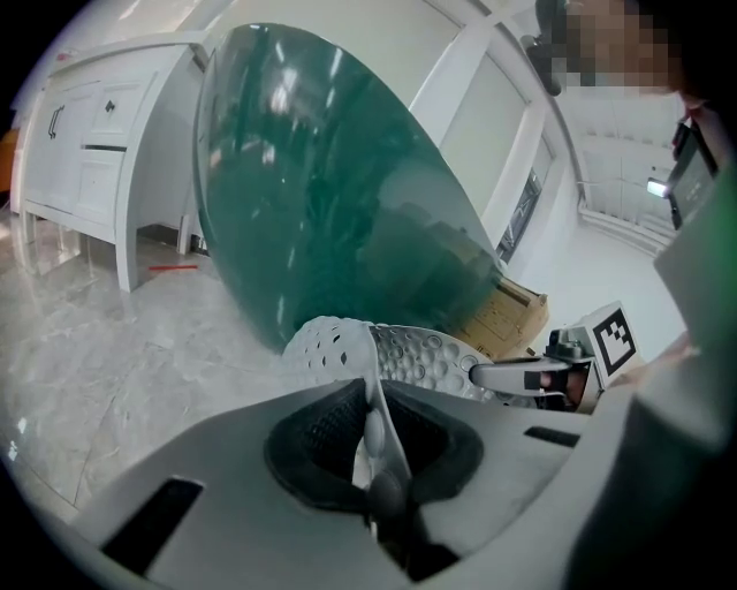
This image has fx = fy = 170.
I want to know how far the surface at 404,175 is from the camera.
~24.6 centimeters.

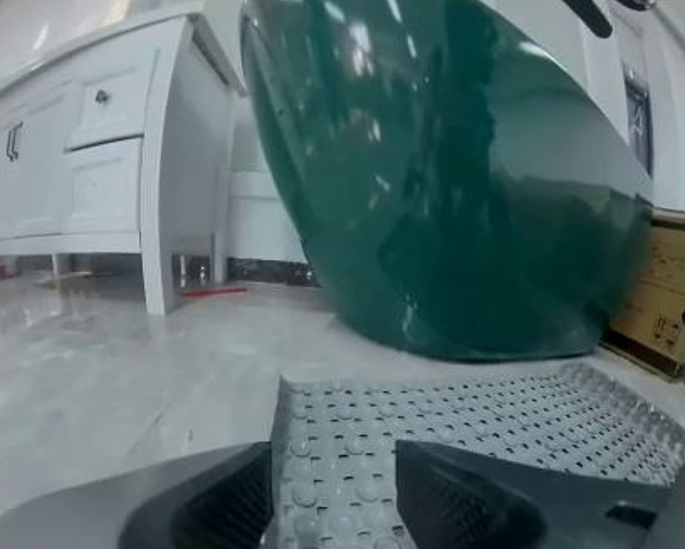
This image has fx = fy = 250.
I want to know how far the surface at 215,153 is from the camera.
~86.8 centimeters.

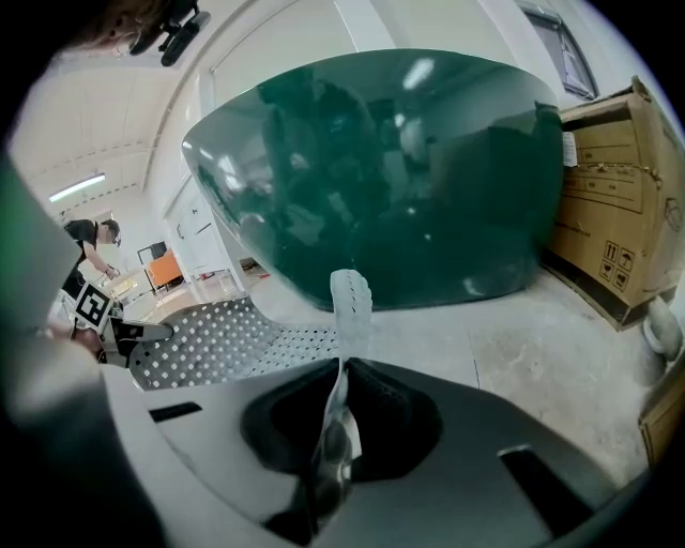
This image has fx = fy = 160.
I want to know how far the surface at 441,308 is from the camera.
~38.4 centimeters.

